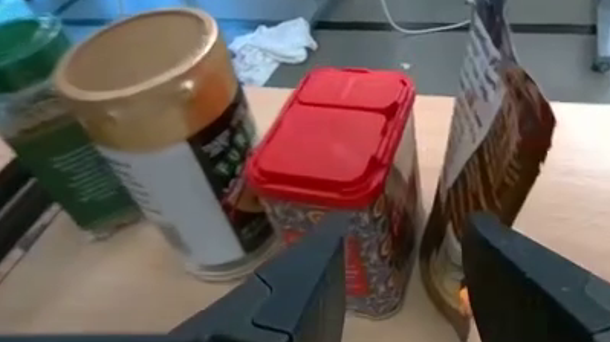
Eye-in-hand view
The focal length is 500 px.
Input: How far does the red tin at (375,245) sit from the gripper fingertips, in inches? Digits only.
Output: 2.5
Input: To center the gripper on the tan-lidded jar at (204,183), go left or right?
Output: left
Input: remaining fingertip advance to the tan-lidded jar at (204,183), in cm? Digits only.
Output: 7.5
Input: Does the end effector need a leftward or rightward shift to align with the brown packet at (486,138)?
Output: right
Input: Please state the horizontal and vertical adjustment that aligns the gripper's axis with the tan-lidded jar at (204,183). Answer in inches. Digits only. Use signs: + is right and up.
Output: -2.8, -0.9
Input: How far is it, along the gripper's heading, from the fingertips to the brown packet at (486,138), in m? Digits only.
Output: 0.049
